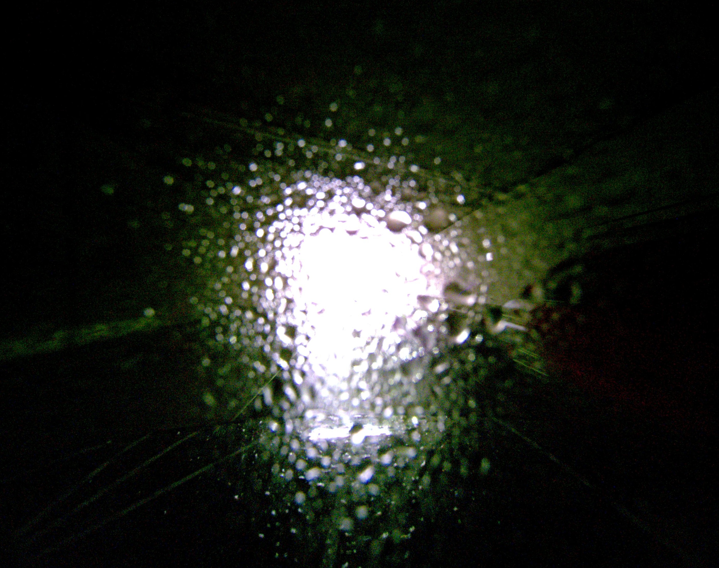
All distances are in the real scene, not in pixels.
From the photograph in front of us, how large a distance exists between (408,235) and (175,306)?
22.6m

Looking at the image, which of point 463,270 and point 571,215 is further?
point 463,270

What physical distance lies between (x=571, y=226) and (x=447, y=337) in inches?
245

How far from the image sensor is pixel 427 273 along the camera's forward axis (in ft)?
94.0

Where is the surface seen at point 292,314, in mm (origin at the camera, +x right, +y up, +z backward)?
(-3563, -1443, -13135)

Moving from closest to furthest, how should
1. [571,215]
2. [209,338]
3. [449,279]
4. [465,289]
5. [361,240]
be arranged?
[209,338]
[571,215]
[465,289]
[449,279]
[361,240]

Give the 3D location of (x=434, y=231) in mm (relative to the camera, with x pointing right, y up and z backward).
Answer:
(7397, 5556, -25361)

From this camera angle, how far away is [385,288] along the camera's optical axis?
64.3 meters

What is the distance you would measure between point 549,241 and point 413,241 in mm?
22327

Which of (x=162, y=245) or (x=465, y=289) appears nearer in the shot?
(x=162, y=245)

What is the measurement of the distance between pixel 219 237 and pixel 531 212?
14.0 meters

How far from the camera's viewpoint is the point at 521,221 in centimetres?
1174

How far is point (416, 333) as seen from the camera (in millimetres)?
8290

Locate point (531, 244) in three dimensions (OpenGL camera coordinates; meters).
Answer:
(7.47, 1.86, -11.03)

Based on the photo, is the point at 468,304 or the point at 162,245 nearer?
the point at 162,245

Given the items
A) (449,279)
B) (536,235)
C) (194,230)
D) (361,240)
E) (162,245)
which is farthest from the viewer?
(361,240)

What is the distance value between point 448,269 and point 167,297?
19.3 metres

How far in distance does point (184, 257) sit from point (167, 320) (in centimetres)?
237

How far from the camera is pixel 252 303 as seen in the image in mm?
15068

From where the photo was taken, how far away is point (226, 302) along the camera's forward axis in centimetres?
1214

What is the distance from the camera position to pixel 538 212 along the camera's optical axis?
34.7 feet

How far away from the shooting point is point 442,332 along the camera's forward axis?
8296 mm

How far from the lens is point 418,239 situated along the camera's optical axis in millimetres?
30531
